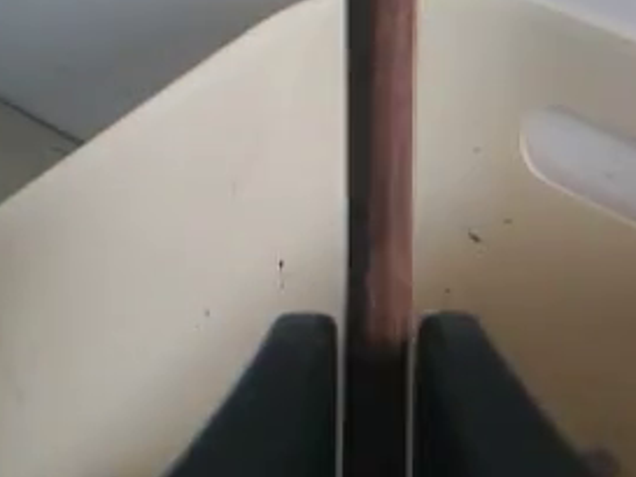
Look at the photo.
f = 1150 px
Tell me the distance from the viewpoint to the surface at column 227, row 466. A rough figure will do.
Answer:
The distance from the camera to the surface at column 227, row 466 is 0.09m.
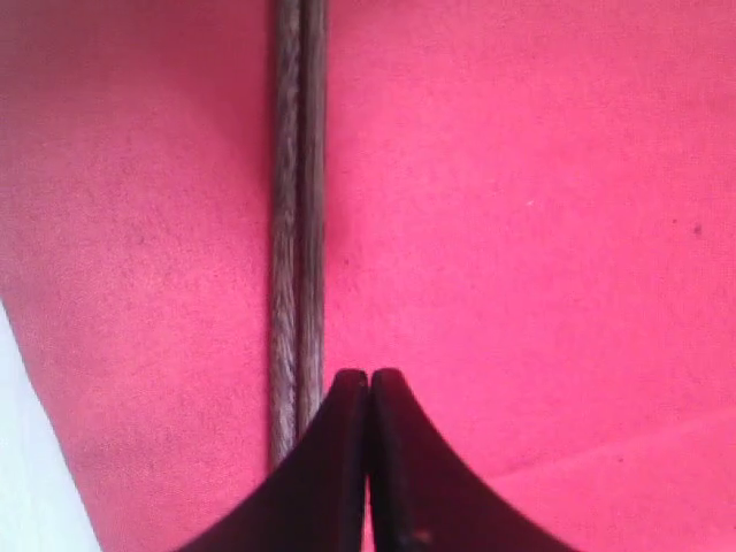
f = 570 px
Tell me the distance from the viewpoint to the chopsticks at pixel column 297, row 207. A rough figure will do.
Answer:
The distance from the camera to the chopsticks at pixel column 297, row 207 is 0.15m.
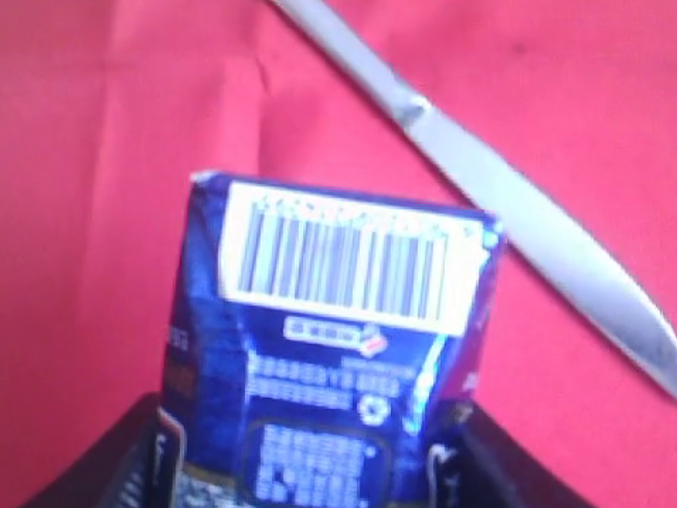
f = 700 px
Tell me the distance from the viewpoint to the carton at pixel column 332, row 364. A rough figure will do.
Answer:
The distance from the camera to the carton at pixel column 332, row 364 is 0.09m.
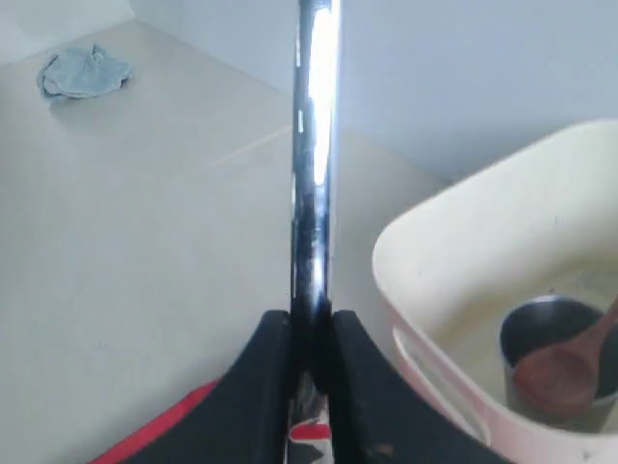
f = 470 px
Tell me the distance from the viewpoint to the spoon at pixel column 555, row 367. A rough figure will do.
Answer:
The distance from the camera to the spoon at pixel column 555, row 367 is 0.28m.
